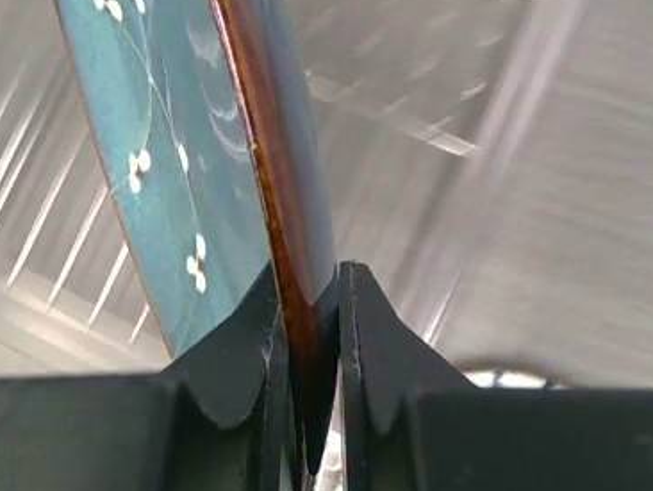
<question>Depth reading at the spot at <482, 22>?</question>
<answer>45.2cm</answer>
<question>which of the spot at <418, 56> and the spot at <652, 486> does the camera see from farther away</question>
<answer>the spot at <418, 56></answer>
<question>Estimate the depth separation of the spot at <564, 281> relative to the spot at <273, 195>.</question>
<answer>33.7cm</answer>
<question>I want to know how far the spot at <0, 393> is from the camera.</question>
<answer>3.5cm</answer>
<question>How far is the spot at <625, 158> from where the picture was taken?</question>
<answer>43.8cm</answer>
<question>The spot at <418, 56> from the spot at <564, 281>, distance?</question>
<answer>17.3cm</answer>
